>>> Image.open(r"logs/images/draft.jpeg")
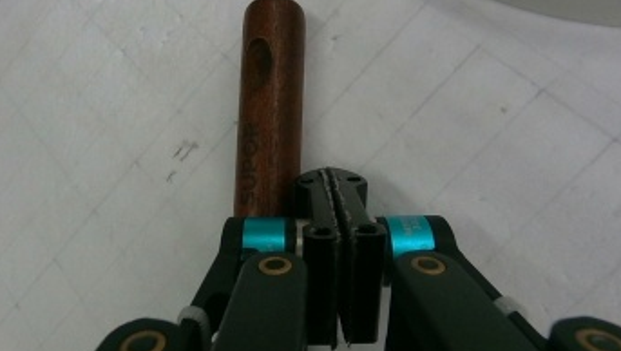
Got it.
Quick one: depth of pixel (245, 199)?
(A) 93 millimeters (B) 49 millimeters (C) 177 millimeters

A

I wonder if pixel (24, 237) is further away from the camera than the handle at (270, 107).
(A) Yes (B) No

A

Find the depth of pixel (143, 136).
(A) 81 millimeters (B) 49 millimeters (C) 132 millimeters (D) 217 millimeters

C

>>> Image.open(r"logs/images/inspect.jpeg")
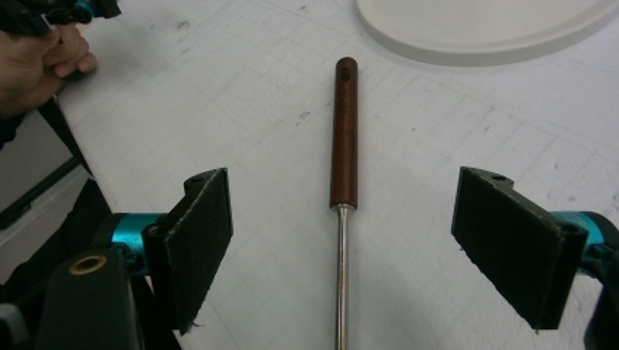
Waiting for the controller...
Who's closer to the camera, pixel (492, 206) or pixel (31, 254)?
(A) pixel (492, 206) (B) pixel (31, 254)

A

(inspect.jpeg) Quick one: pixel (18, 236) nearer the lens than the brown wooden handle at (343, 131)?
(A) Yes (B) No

B

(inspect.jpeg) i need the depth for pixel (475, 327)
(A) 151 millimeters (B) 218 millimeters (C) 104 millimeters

A

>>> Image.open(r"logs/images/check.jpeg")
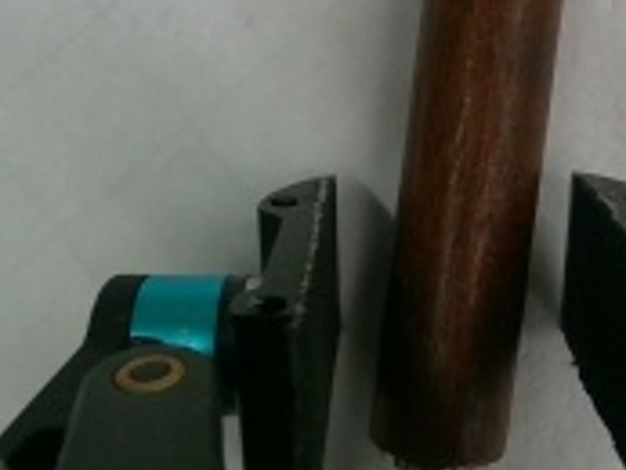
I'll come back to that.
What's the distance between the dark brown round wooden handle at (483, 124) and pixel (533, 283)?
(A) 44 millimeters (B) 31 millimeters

B

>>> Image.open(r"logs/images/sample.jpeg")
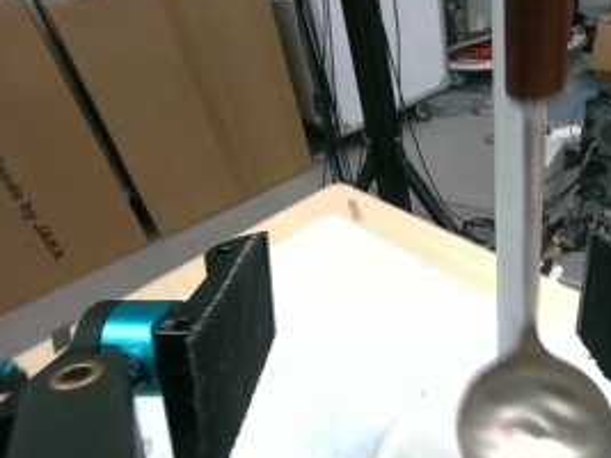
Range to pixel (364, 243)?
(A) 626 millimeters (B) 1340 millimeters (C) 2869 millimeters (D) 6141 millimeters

A

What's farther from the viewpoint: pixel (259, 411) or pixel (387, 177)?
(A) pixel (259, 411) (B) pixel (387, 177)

B

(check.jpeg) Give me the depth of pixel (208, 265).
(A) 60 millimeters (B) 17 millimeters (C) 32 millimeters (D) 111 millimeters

D

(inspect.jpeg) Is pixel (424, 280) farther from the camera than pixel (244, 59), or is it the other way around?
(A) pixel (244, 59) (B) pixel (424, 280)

A

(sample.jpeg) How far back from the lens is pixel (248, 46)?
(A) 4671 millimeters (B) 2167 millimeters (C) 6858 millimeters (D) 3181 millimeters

B

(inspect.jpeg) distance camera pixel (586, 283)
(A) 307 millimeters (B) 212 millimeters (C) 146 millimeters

C

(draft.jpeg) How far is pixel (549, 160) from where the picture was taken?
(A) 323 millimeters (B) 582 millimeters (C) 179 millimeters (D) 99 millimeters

D

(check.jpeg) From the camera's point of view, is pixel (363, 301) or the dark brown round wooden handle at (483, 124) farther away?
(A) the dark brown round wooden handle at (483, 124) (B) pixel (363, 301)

B

